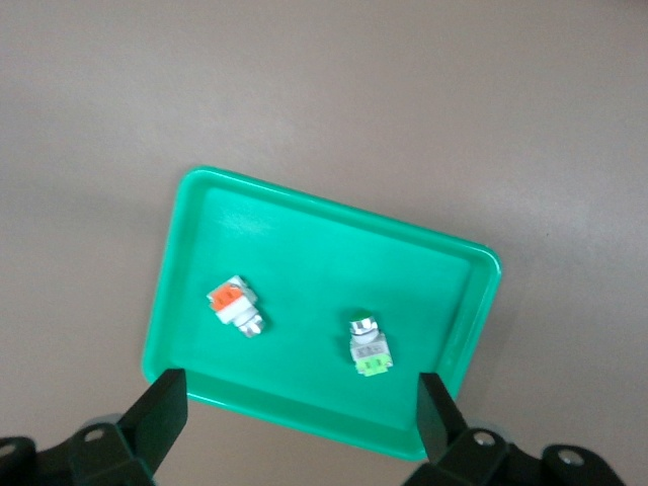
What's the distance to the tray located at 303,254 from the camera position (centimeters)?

around 42.6 cm

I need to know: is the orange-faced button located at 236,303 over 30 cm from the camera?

yes

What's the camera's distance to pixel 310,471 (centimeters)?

around 47.1 cm

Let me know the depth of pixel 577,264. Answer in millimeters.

around 417 mm

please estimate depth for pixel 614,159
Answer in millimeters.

around 397 mm

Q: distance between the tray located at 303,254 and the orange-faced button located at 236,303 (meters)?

around 0.087 m

